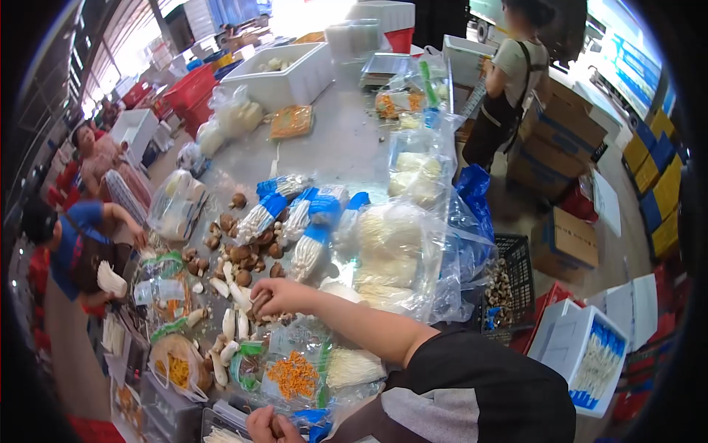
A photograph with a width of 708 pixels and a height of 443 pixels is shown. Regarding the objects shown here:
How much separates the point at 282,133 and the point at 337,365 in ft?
2.886

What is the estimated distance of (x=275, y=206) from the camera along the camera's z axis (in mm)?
634

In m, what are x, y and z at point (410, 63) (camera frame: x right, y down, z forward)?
(0.324, -0.845, 0.979)

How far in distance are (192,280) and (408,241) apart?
731 millimetres

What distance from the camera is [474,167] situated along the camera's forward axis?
0.784 m

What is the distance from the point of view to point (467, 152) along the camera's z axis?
1210mm

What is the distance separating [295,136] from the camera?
35.21 inches

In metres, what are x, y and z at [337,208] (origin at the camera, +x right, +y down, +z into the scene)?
(-0.034, -0.029, 0.602)

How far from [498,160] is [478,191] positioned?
117.3 centimetres

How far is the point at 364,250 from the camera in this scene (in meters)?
0.509

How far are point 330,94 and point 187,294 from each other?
3.810 feet

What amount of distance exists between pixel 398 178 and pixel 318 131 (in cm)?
50.0

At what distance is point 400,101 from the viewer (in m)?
0.833

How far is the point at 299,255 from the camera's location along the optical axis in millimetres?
557

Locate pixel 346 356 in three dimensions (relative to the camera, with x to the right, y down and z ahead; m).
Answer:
(-0.007, 0.309, 0.447)

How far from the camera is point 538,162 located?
3.753 ft

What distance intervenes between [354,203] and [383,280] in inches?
9.22

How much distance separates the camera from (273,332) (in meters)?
0.506
